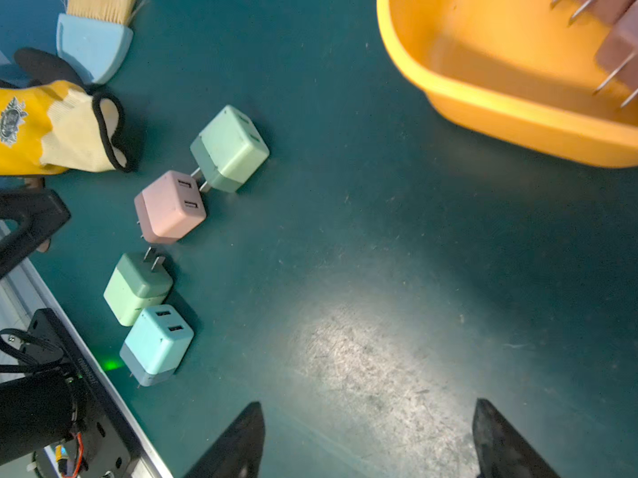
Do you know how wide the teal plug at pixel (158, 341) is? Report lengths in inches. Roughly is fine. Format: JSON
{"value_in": 2}

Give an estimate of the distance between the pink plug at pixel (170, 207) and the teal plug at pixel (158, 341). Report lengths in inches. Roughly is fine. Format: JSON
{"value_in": 4}

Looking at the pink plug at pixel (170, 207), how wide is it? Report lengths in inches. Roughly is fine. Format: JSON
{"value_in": 2}

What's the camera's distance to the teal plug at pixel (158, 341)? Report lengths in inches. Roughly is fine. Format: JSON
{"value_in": 9}

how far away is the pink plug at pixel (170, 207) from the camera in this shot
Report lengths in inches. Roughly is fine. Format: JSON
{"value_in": 9}

